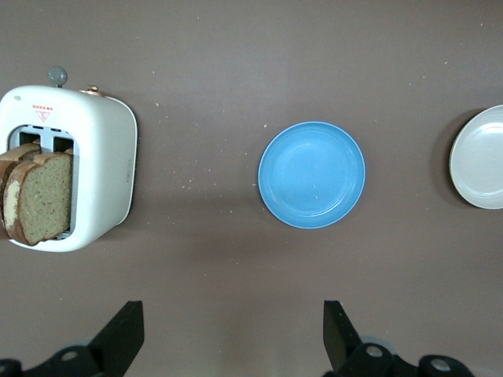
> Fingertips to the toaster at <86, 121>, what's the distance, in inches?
About 13.4 in.
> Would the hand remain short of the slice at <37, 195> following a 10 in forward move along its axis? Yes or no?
No.
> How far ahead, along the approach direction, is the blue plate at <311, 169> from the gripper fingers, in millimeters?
About 417 mm.
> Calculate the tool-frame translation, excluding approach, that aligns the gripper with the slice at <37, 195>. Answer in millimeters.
Left: 245 mm; up: 40 mm.
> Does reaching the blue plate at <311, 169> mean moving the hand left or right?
Right.
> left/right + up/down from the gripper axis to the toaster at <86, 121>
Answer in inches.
Left: 8.1 in; up: 5.2 in.
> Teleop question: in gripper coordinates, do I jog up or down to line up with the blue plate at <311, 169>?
Up.
